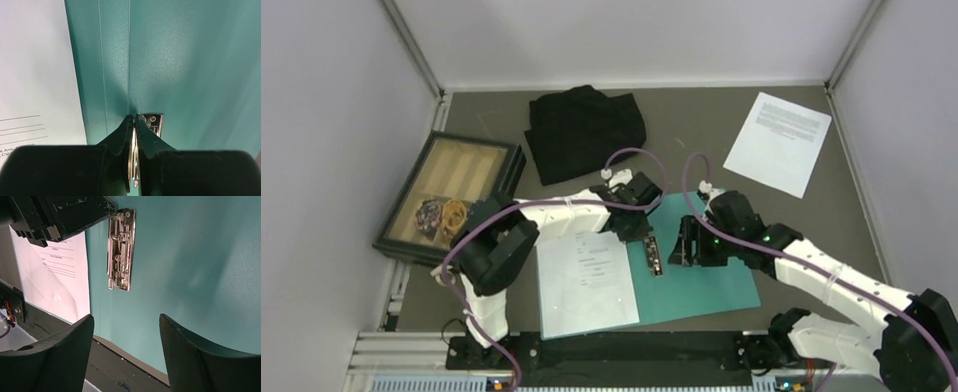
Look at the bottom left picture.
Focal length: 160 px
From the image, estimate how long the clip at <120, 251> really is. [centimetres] 10.3
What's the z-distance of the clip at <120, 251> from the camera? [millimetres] 209
